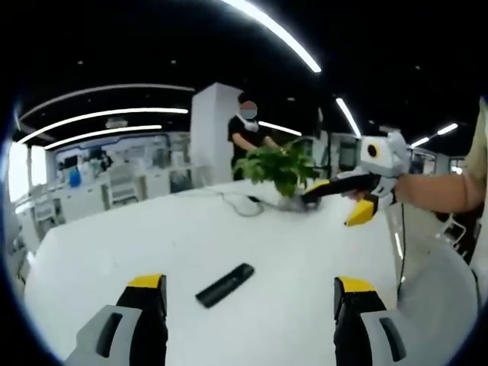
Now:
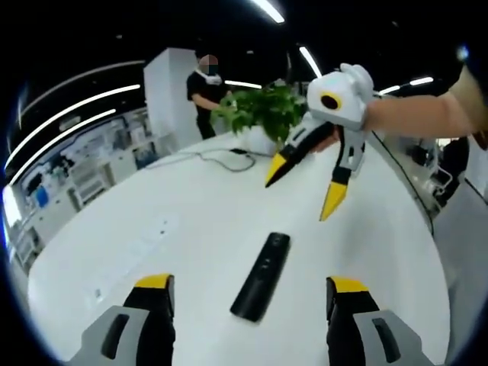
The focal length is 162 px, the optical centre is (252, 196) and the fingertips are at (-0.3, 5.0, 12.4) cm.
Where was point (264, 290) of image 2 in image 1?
[224, 293]
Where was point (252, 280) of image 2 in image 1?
[219, 284]
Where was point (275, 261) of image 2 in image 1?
[239, 281]
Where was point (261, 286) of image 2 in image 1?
[223, 290]
